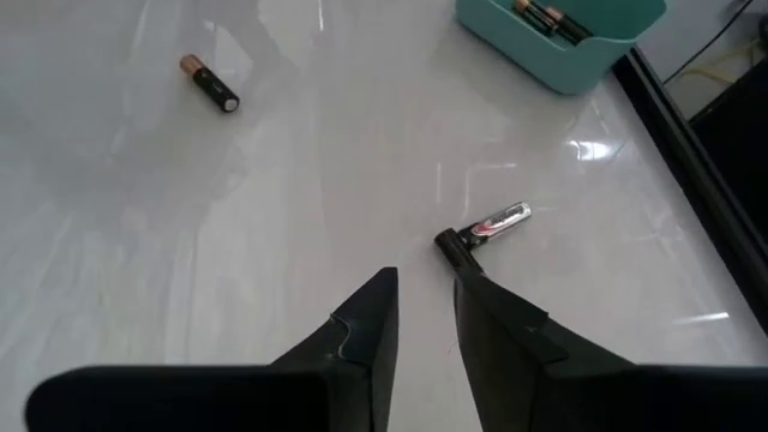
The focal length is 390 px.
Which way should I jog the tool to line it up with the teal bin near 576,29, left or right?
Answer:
Right
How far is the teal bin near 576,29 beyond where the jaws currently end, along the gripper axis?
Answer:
About 11.1 inches
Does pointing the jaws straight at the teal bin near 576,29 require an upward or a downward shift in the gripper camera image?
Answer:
Up
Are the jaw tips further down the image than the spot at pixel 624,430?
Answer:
No
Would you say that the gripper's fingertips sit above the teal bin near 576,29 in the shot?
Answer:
No
